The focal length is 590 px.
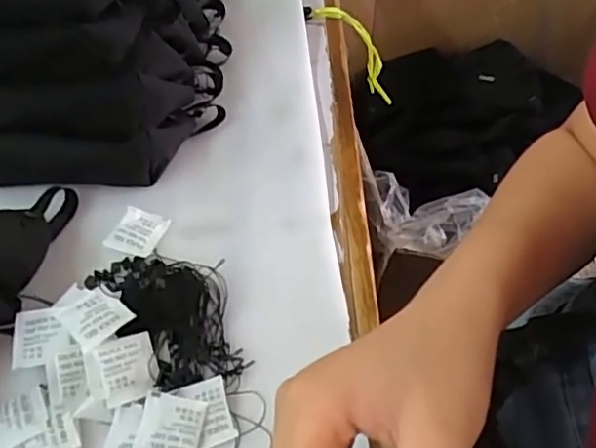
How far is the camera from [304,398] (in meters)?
0.21

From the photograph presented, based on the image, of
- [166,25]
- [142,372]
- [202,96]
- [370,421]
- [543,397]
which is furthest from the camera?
[202,96]

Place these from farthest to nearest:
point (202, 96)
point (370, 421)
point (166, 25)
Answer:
point (202, 96), point (166, 25), point (370, 421)

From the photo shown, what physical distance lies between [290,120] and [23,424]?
12.86 inches

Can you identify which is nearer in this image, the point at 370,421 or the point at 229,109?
the point at 370,421

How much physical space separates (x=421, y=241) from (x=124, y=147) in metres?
0.37

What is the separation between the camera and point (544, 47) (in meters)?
1.11

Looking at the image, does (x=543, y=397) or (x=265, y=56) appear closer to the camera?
(x=543, y=397)

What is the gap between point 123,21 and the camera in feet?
1.53

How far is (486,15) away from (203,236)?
829 millimetres

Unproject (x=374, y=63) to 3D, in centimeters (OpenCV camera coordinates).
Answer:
(9.3, -19.5, 71.2)

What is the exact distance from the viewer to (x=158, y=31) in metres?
0.50

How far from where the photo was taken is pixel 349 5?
0.95 metres

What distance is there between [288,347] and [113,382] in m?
0.12

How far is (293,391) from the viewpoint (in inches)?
8.46

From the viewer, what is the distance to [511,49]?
41.62 inches

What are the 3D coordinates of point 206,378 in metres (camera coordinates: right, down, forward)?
(-0.062, 0.105, 0.410)

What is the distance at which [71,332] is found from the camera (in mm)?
407

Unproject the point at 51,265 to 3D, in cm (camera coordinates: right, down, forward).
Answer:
(-19.0, 3.2, 46.6)

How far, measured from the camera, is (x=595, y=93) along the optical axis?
0.32m

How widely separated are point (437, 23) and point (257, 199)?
71.7cm

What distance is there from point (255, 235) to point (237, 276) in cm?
4.2

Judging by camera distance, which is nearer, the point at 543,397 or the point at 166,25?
the point at 543,397
